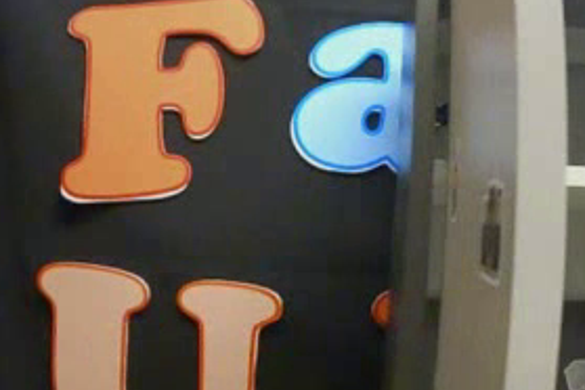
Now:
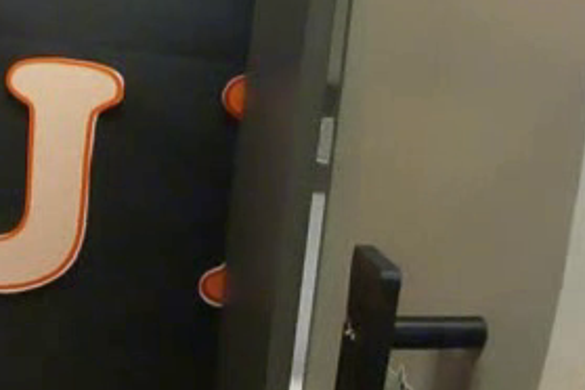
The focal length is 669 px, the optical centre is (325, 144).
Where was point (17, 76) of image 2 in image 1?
[187, 296]
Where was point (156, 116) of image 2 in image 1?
[312, 329]
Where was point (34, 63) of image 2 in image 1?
[201, 285]
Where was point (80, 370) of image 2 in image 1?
out of view
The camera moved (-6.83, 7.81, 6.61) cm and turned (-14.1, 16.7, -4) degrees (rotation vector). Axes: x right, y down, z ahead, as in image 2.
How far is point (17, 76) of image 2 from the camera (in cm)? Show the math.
Same point in image 1: (187, 296)
Lens distortion: too large to triangulate
Depth by eye ~ 66.8 cm
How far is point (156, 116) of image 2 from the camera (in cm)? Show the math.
Same point in image 1: (312, 329)
Lens distortion: too large to triangulate
Depth by eye ~ 71.8 cm
